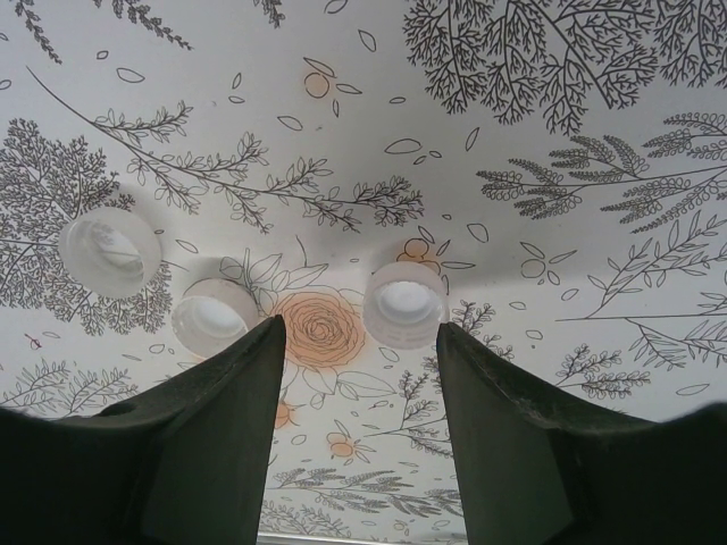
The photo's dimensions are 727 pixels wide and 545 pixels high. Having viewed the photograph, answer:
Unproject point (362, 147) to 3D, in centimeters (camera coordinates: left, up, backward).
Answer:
(0.1, 3.9, -14.1)

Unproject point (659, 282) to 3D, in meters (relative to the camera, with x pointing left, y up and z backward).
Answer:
(-0.102, -0.004, -0.154)

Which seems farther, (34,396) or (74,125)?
(34,396)

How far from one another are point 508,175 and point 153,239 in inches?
4.98

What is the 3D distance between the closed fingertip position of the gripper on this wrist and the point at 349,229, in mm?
34

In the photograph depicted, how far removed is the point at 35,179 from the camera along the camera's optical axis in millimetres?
159

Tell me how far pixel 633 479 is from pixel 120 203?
0.17 m

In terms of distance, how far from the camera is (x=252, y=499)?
107 mm

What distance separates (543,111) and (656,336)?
9.7 centimetres

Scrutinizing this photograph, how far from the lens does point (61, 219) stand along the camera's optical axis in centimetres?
16.6

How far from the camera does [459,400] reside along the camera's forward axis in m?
0.11

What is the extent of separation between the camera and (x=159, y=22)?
0.13 m

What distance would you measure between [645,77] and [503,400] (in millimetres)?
103

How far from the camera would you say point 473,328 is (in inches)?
6.76

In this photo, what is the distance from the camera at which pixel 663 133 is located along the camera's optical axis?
0.426 feet

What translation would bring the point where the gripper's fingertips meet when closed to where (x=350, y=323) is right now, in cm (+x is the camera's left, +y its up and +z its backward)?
(0.4, -0.1, -2.7)

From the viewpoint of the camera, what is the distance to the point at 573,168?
13.8 centimetres

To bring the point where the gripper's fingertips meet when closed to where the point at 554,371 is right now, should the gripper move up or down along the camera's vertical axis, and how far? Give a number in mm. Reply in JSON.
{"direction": "down", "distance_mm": 21}

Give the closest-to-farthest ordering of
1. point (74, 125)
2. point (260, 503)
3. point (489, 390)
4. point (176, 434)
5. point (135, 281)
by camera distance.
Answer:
point (176, 434)
point (489, 390)
point (260, 503)
point (74, 125)
point (135, 281)

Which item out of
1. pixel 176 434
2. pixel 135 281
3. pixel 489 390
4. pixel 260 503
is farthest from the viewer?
pixel 135 281

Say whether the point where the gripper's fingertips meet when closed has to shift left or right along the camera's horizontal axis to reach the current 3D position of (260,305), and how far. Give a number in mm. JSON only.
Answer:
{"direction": "left", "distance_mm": 40}

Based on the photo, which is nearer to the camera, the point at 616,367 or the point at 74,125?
the point at 74,125

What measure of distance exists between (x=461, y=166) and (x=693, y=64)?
0.218ft

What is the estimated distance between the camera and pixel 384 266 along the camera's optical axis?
0.16 metres

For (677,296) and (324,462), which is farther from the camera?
(324,462)

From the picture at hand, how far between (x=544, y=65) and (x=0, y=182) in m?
0.19

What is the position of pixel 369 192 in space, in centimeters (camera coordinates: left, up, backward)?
(-0.1, 2.6, -14.8)
